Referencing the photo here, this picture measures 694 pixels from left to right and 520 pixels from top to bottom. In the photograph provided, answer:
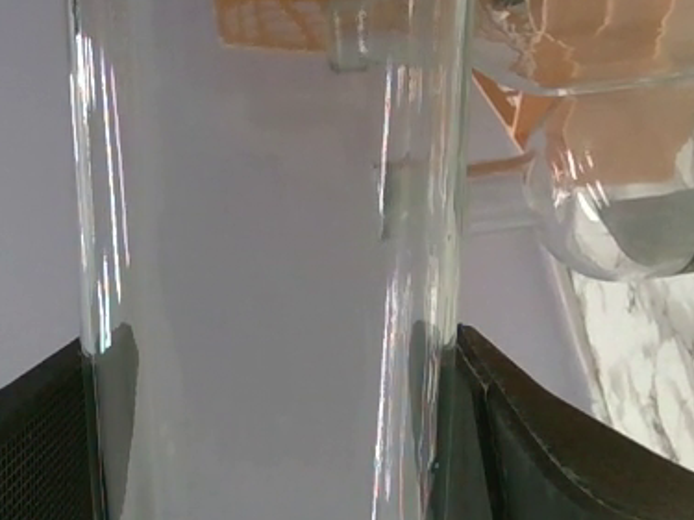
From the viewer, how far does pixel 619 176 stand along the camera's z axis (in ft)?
1.091

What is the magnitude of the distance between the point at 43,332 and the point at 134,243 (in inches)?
23.77

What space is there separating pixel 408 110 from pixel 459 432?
4.6cm

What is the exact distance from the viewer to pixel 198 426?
109 millimetres

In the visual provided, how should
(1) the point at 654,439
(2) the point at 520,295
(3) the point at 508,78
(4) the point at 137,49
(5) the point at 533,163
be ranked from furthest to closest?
(2) the point at 520,295 > (1) the point at 654,439 > (5) the point at 533,163 > (3) the point at 508,78 > (4) the point at 137,49

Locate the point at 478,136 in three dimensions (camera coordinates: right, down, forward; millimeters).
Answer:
(126, -120, 778)

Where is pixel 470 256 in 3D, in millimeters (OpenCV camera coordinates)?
(112, -4, 738)

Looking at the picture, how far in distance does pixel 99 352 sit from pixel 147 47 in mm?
42

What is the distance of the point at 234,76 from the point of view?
0.334 feet

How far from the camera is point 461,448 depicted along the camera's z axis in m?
0.115

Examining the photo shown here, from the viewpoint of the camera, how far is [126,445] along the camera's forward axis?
0.361 feet

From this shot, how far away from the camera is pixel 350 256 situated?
109mm

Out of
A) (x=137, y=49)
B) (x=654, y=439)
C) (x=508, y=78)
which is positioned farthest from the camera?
(x=654, y=439)

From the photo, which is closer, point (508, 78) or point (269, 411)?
point (269, 411)

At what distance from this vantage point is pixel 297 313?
0.356 feet

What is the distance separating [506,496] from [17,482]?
54 millimetres

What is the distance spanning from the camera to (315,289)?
10.9cm

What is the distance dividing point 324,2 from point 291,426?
0.056 m

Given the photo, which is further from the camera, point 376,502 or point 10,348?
point 10,348

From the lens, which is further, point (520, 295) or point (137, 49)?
point (520, 295)

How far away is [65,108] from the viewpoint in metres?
0.727

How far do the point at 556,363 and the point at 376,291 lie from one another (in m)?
0.640

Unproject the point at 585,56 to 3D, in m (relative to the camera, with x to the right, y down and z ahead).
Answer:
(0.085, -0.073, 0.287)
